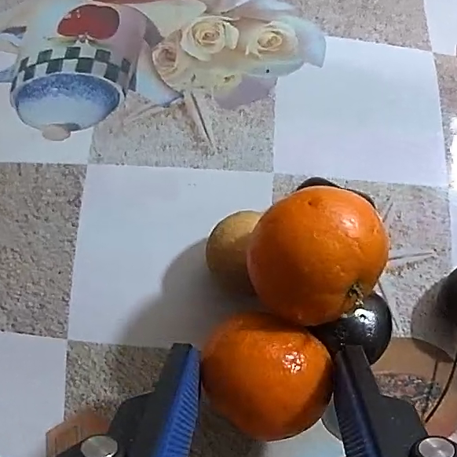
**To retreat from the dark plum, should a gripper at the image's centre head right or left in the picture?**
left

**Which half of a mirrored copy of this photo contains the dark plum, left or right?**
left

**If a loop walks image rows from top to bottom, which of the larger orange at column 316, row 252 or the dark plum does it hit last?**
the dark plum

